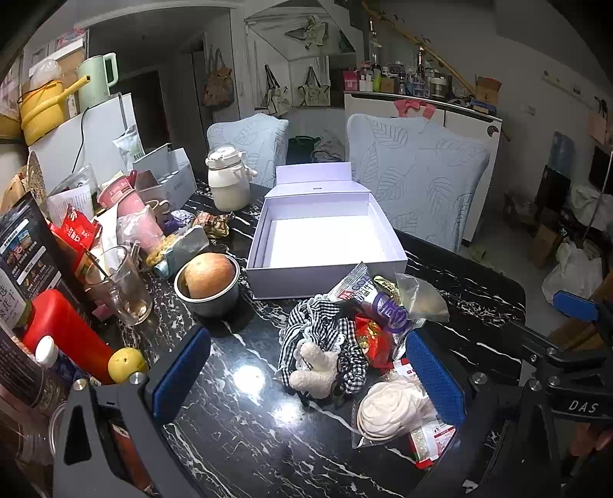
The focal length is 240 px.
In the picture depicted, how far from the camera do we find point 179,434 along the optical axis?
0.18m

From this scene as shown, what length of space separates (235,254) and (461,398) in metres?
0.42

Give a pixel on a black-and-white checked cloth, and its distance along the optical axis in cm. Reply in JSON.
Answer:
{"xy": [318, 326], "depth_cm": 23.7}

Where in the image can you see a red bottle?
[65,333]

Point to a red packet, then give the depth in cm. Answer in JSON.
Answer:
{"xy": [374, 341], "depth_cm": 22.7}

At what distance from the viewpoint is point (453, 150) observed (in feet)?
1.68

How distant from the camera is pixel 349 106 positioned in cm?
150.4

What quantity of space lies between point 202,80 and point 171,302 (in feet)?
10.01

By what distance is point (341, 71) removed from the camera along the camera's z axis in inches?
79.10

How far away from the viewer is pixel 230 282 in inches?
11.65

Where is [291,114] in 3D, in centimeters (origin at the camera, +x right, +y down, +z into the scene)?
(-14.3, -146.7, 205.7)

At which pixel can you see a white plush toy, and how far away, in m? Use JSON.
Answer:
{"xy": [314, 368], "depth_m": 0.205}

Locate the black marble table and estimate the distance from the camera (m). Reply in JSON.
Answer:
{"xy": [245, 433], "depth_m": 0.192}

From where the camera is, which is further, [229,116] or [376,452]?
[229,116]

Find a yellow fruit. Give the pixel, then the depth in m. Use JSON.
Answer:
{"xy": [127, 364], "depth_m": 0.200}

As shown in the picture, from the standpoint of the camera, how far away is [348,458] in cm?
16.7

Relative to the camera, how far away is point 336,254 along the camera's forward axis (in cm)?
39.9

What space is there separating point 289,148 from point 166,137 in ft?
7.76

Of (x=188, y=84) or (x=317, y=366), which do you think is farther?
(x=188, y=84)

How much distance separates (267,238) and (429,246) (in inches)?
12.35

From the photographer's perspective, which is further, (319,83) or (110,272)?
(319,83)

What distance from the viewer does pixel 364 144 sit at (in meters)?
0.65

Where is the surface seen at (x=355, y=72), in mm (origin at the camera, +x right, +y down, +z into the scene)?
(373, -1402, 1332)
